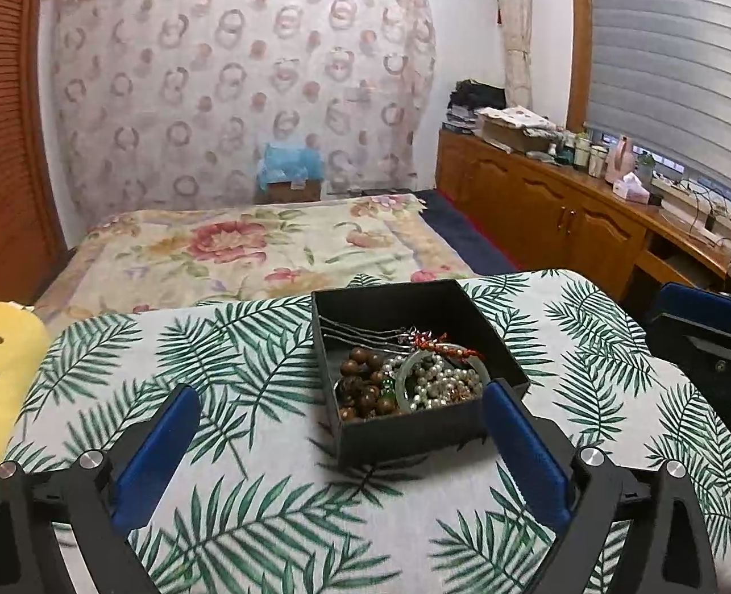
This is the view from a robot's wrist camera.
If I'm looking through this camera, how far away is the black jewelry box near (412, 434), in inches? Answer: 8.0 inches.
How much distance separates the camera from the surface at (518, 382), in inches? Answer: Its depth is about 8.6 inches.
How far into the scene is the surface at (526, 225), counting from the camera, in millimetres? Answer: I'd say 1566 millimetres.
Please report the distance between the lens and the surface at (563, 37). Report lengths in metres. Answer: That's 1.346 metres.
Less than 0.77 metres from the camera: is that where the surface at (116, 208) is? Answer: nope
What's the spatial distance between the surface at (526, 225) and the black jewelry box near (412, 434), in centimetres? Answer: Roughly 162.1 centimetres in a straight line.
